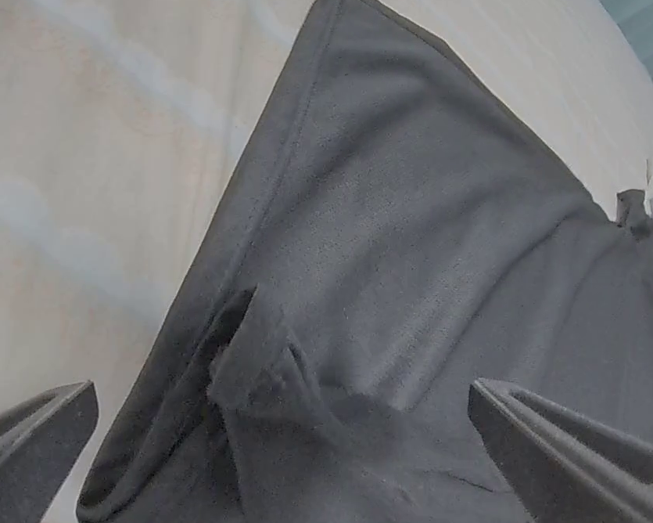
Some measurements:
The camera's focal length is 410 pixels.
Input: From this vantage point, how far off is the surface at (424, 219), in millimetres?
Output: 212 mm
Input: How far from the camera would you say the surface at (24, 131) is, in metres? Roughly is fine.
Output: 0.11 m
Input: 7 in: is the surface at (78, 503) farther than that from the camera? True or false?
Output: false
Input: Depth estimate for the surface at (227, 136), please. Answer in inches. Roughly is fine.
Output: 6 in
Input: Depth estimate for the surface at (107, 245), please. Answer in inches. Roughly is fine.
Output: 5 in
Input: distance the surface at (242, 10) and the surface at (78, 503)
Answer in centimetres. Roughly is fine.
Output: 22 cm
